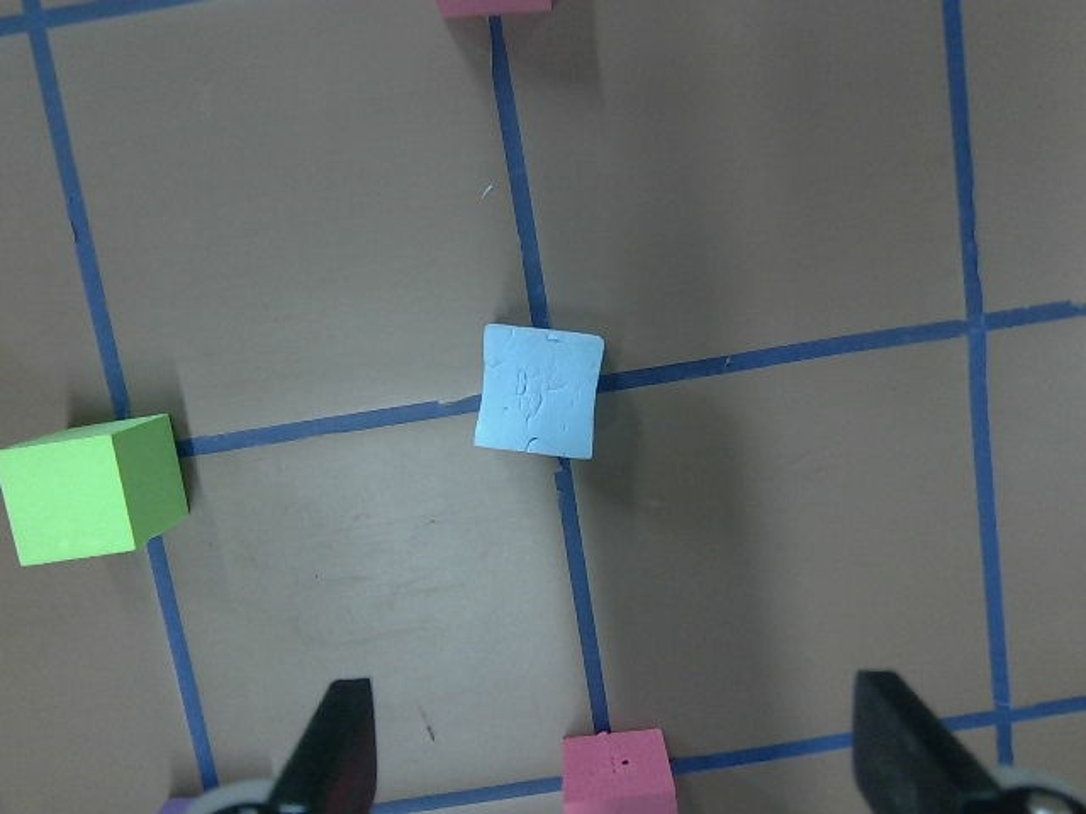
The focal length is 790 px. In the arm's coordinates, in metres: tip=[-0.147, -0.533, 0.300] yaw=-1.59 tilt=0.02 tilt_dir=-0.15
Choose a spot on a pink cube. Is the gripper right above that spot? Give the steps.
Pink cube: at (616, 772)
Spot straight below the gripper: (571, 463)
Offset right in the picture ≈ 0.021 m
Offset up in the picture ≈ -0.172 m
Picture right, in the arm's axes = (cos(yaw), sin(yaw)) = (cos(-1.59), sin(-1.59)) = (-0.019, -1.000)
Picture up, in the arm's axes = (-sin(yaw), cos(yaw)) = (1.000, -0.019)
Move = offset right · picture right + offset up · picture up = 0.021 · (-0.019, -1.000) + (-0.172) · (1.000, -0.019) = (-0.172, -0.018) m
Goal = tip + move = (-0.147, -0.533) + (-0.172, -0.018) = (-0.319, -0.551) m
Distance to move = √((-0.172)² + (-0.018)²) = 0.173 m
Lined up (within 0.02 m)? 0.173 ≥ 0.02, so no
